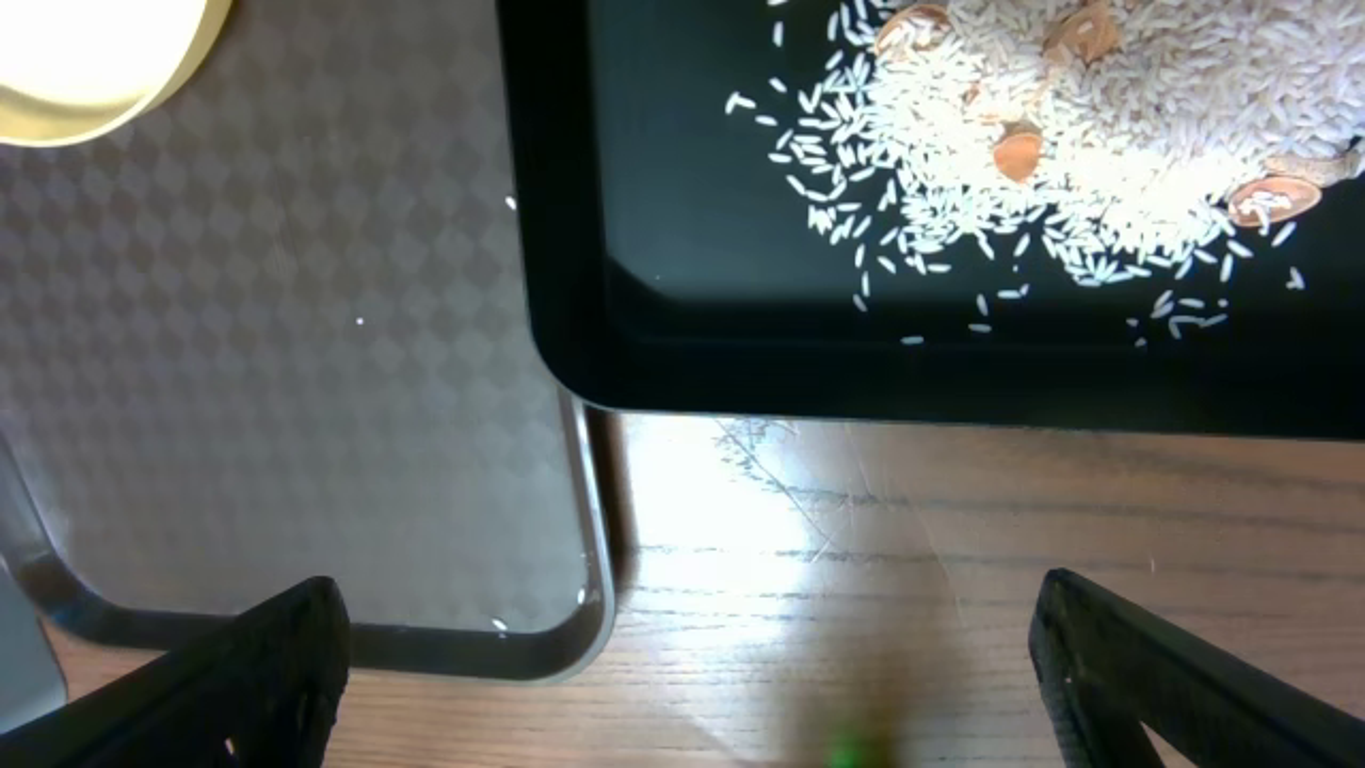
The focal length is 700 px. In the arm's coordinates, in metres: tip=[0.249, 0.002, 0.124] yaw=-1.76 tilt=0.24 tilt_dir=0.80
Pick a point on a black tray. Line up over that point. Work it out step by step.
Black tray: at (694, 316)
Spot straight below the gripper: (757, 387)
Error right in the picture ≈ -0.022 m
Error up in the picture ≈ 0.015 m
Picture right, in the arm's axes = (cos(yaw), sin(yaw)) = (cos(-1.76), sin(-1.76)) = (-0.188, -0.982)
Picture up, in the arm's axes = (-sin(yaw), cos(yaw)) = (0.982, -0.188)
Move = error right × picture right + error up × picture up = -0.022 × (-0.188, -0.982) + 0.015 × (0.982, -0.188) = (0.019, 0.019) m
Goal = tip + move = (0.249, 0.002) + (0.019, 0.019) = (0.268, 0.021) m
Distance to move = √(0.019² + 0.019²) = 0.027 m
Lined up to begin with (within 0.02 m)? 0.027 ≥ 0.02, so no
